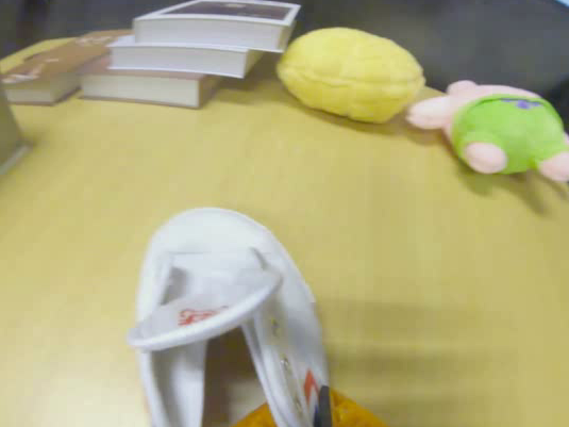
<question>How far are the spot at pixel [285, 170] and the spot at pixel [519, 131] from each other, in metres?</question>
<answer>0.240 m</answer>
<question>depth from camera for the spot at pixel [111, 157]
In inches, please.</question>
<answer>11.9 in</answer>
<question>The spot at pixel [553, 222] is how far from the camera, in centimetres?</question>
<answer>31.9 cm</answer>
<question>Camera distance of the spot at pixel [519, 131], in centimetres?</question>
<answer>28.6 cm</answer>
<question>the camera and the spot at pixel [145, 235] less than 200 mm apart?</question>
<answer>nope</answer>
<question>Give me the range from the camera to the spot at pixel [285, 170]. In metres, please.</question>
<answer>0.314 m</answer>
